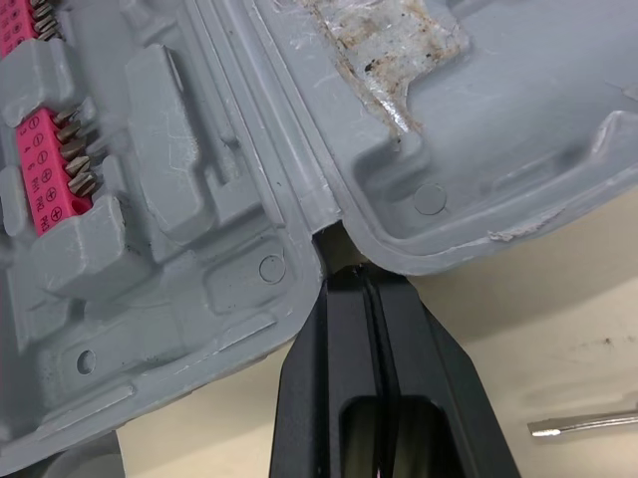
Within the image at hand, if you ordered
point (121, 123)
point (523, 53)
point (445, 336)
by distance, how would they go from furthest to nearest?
point (121, 123), point (523, 53), point (445, 336)

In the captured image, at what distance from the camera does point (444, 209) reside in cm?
9.5

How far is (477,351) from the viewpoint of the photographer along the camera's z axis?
91mm

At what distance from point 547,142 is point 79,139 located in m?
0.14

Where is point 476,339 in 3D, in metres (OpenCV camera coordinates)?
(0.036, 0.024, 0.091)

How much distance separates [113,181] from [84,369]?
0.194ft

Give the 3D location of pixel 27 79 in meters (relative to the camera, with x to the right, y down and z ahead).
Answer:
(-0.106, -0.057, 0.140)

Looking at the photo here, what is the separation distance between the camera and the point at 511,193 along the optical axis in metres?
0.09

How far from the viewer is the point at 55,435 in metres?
0.10

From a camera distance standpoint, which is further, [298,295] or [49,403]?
[49,403]

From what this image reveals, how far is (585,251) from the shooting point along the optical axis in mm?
87

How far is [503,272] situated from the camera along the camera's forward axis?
0.300ft

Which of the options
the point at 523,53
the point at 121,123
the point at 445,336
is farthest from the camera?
the point at 121,123

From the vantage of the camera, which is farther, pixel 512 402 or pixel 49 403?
pixel 49 403

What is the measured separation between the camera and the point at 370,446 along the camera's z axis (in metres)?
0.06

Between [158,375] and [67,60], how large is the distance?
0.408ft

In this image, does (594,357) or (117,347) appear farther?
(117,347)

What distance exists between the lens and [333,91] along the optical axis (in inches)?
3.87

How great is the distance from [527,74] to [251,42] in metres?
0.07

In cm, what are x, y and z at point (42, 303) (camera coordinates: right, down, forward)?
(-9.1, 2.1, 12.7)

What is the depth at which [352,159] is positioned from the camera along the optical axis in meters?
0.09

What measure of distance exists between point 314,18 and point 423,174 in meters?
0.05

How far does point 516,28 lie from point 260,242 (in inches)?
3.40
